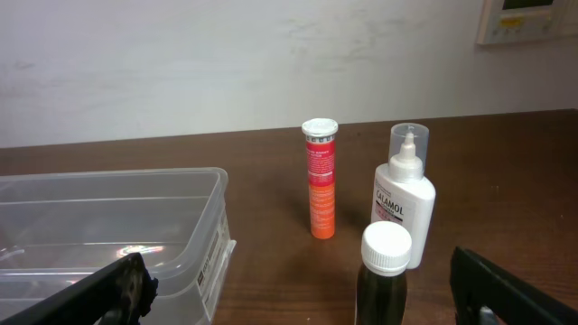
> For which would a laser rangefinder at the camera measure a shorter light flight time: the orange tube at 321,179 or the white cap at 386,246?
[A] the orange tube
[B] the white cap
[B] the white cap
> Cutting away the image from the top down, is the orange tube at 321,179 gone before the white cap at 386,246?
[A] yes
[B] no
[A] yes
